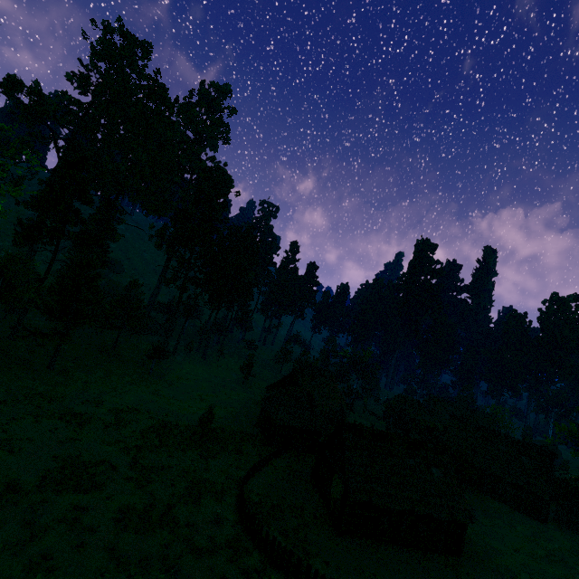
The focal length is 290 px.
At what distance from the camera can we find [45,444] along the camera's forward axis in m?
22.7

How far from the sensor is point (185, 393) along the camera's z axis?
41.9m

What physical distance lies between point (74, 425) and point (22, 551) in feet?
44.7

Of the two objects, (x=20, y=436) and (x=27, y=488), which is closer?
(x=27, y=488)

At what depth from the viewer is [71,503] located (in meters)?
17.9

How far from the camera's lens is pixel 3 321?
4044cm

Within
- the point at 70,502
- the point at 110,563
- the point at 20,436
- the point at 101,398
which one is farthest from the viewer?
the point at 101,398

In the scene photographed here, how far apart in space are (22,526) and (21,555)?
6.76 ft

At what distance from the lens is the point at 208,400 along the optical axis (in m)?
41.5

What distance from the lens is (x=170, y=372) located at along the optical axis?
4778 centimetres

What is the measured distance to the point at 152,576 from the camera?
14469 mm

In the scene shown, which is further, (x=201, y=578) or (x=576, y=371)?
(x=576, y=371)

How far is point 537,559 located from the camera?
2738 cm

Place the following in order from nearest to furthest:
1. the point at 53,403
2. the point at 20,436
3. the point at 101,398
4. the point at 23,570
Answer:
1. the point at 23,570
2. the point at 20,436
3. the point at 53,403
4. the point at 101,398

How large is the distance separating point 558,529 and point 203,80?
322 ft

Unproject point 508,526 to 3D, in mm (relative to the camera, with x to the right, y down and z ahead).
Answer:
(25268, 27248, 33344)

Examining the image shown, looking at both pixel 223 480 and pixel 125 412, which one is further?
pixel 125 412

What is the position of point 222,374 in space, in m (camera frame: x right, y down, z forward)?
(-13.53, 17.17, 58.12)

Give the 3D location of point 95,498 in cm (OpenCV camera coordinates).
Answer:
(-1263, 1363, 1884)

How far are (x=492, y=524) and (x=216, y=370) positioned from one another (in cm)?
4803

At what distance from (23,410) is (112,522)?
53.8ft

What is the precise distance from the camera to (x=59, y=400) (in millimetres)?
29750

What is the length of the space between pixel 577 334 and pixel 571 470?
35159 mm
